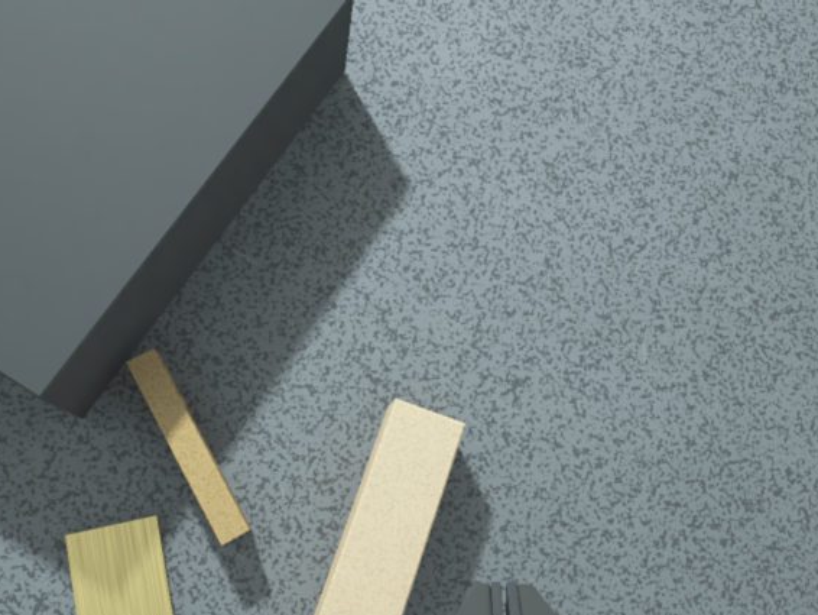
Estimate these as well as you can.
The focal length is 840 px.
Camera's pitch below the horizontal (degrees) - 74°
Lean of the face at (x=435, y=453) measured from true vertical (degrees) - 90°
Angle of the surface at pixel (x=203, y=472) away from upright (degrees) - 90°
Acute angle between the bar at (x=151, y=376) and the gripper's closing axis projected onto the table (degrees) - 59°
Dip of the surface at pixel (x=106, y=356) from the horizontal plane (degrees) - 90°
